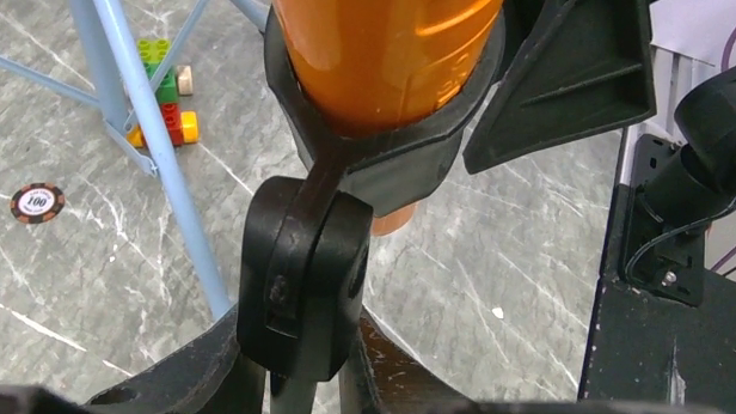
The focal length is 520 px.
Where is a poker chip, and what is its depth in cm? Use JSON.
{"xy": [37, 202], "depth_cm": 41.2}
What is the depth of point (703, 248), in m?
0.464
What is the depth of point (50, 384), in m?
0.339
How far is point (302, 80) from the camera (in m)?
0.098
